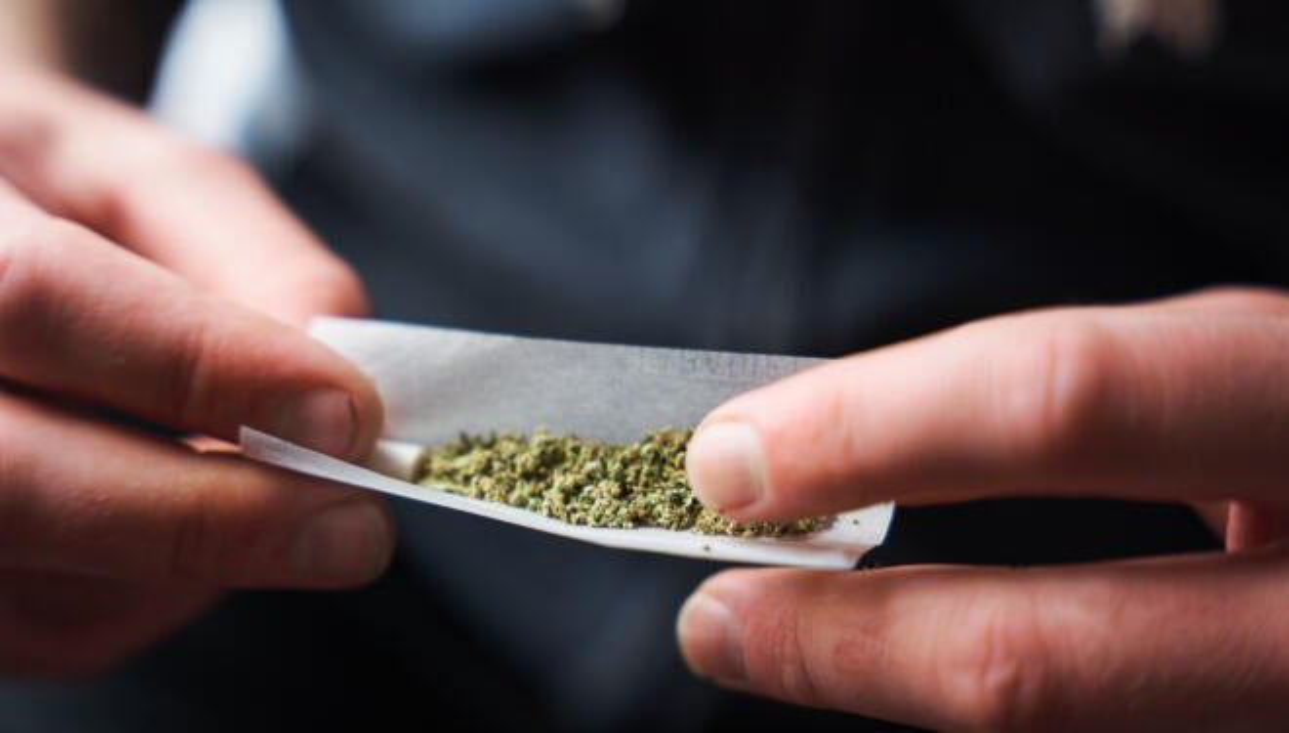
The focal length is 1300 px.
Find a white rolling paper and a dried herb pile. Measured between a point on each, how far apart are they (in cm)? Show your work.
White rolling paper: pixel (551, 401), depth ~ 20.5 cm
Dried herb pile: pixel (588, 479), depth ~ 19.1 cm
Difference across the image ~ 1.3 cm
Depth difference = 20.5 - 19.1 = 1.4 cm
Straight-line distance = sqrt(difference across the image**2 + depth difference**2) = sqrt(1.3**2 + 1.4**2) = 1.9 cm
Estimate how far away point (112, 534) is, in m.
0.179
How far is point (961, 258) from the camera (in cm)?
25.9
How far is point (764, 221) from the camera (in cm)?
25.1
